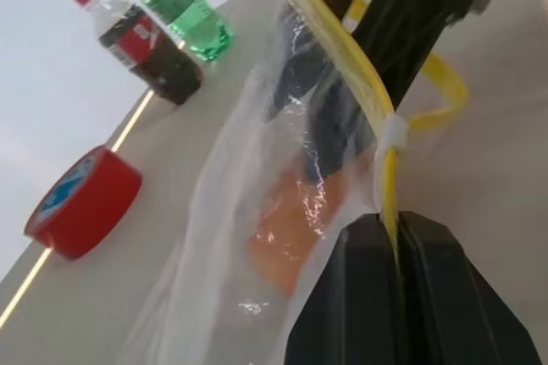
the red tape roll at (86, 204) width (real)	4 in
